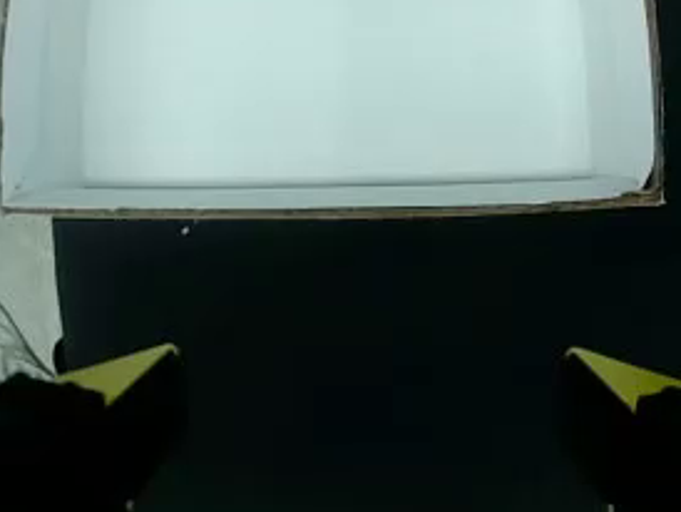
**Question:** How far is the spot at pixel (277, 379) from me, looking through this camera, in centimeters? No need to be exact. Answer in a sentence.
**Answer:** The distance between the lens and the spot at pixel (277, 379) is 38 cm.

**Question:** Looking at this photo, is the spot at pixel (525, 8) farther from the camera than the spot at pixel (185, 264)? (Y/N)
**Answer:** N

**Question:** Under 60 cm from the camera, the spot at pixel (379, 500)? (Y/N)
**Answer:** Y

